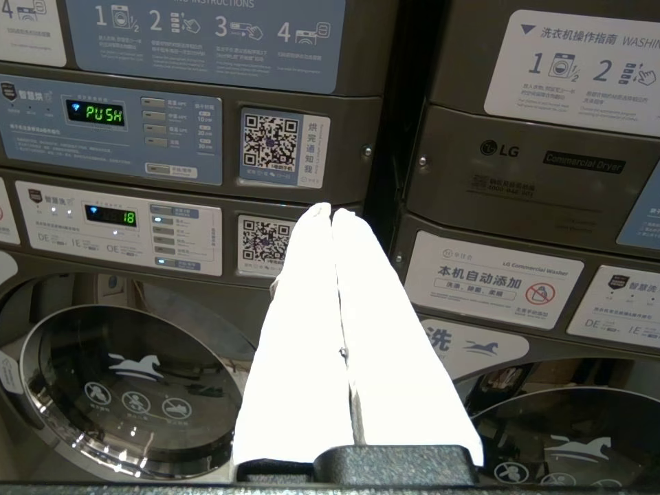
In this image, the depth of the blue label at (x=257, y=43) is roughly 461mm.
In this image, the depth of the white label at (x=471, y=279) is roughly 562mm.
In this image, the depth of the dryer drum at (x=132, y=390) is roughly 801mm.
The overall length of the white label at (x=471, y=279) works out to 192mm.
In the real scene, the white label at (x=471, y=279) and the dryer drum at (x=132, y=390) are separated by 595mm, point to point.
